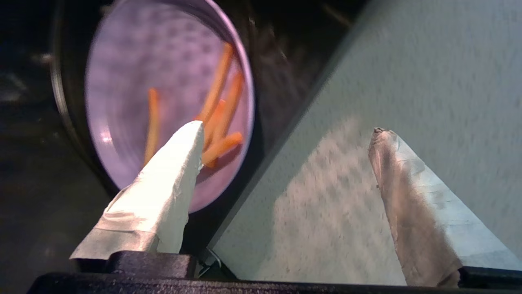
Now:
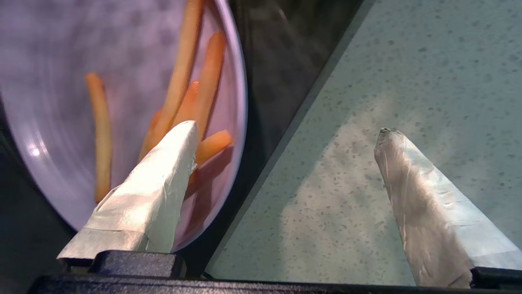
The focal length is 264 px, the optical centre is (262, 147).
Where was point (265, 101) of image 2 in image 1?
[267, 117]
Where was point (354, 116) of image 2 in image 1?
[331, 132]
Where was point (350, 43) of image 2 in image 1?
[330, 82]
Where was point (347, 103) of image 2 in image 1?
[326, 123]
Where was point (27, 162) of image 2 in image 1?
[97, 146]
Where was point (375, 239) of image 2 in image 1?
[343, 227]
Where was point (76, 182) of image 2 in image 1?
[128, 163]
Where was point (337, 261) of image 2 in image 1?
[314, 244]
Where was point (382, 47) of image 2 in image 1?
[351, 86]
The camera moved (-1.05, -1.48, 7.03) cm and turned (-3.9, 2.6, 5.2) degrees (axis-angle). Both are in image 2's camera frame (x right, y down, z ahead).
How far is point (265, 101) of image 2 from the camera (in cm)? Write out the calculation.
Same point in image 1: (267, 117)
Lens distortion: small
Corrected for the turn = (267, 117) rotated by (3.9, -2.6, -5.2) degrees = (251, 99)
Shift in x = 251 - 265 = -14 px
Pixels from centre = 251 - 262 = -11 px
Depth = (focal length * move right - pixels from centre * move ahead) / shift = (264 * (-1.05) - (-11) * 7.03) / (-14) = (-277.2 - (-77.33)) / (-14) = -199.87 / (-14) = 14.3 cm
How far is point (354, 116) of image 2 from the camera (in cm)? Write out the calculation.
Same point in image 1: (331, 132)
Lens distortion: small
Corrected for the turn = (331, 132) rotated by (3.9, -2.6, -5.2) degrees = (316, 109)
Shift in x = 316 - 354 = -38 px
Pixels from centre = 316 - 262 = 54 px
Depth = (focal length * move right - pixels from centre * move ahead) / shift = (264 * (-1.05) - 54 * 7.03) / (-38) = (-277.2 - 379.62) / (-38) = -656.82 / (-38) = 17.3 cm
